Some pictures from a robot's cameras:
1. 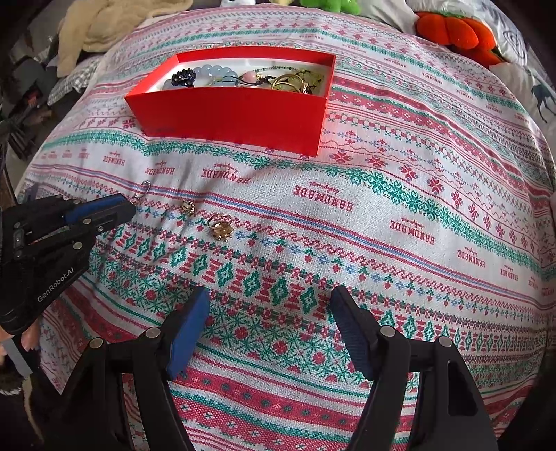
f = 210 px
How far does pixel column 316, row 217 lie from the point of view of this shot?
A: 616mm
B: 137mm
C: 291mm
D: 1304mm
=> B: 137mm
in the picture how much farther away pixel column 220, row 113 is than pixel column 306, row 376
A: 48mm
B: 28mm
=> A: 48mm
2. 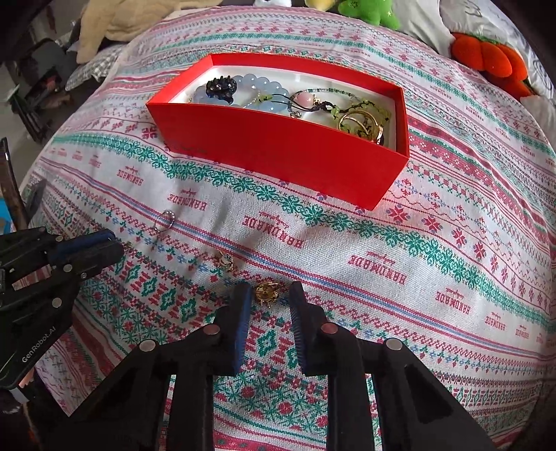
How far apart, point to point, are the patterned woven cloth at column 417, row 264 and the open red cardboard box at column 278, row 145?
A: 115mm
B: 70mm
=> A: 115mm
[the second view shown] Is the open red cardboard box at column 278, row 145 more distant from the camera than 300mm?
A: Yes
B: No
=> B: No
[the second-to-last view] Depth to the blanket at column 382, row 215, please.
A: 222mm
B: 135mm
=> B: 135mm
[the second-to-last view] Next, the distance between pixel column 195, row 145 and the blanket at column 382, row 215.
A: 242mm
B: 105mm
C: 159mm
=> C: 159mm
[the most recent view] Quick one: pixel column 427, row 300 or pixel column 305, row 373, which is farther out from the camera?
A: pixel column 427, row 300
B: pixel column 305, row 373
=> A: pixel column 427, row 300
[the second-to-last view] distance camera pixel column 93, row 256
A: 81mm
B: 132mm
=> B: 132mm
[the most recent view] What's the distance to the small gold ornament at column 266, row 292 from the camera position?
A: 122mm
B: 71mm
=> A: 122mm
